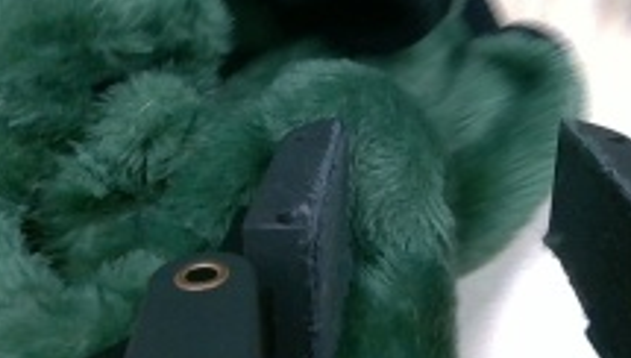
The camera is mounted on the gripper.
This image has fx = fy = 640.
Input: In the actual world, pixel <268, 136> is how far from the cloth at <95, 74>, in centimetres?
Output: Approximately 3.5 cm.
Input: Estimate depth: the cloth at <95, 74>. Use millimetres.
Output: Approximately 113 mm.
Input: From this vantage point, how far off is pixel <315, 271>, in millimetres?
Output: Approximately 73 mm.
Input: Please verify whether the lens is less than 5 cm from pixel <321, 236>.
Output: No.
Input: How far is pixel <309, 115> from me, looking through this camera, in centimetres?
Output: Approximately 10.1 cm.
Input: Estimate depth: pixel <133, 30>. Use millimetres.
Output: Approximately 112 mm.
